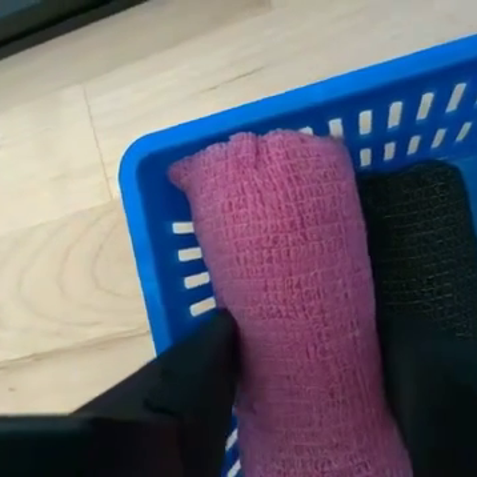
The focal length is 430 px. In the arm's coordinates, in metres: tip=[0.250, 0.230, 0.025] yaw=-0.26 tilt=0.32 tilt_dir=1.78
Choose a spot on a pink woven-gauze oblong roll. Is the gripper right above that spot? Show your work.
Pink woven-gauze oblong roll: at (296, 293)
Where the gripper would land: (307, 319)
Offset right in the image ≈ -0.002 m
Offset up in the image ≈ 0.010 m
Image right, in the arm's axes = (cos(yaw), sin(yaw)) = (cos(-0.26), sin(-0.26)) = (0.966, -0.257)
Image up, in the arm's axes = (-sin(yaw), cos(yaw)) = (0.257, 0.966)
Move = offset right × image right + offset up × image up = -0.002 × (0.966, -0.257) + 0.010 × (0.257, 0.966) = (0.001, 0.010) m
New position = tip + move = (0.250, 0.230) + (0.001, 0.010) = (0.251, 0.240) m
Distance to move = √(0.001² + 0.010²) = 0.010 m
Lined up (within 0.02 m)? 0.010 < 0.02, so yes
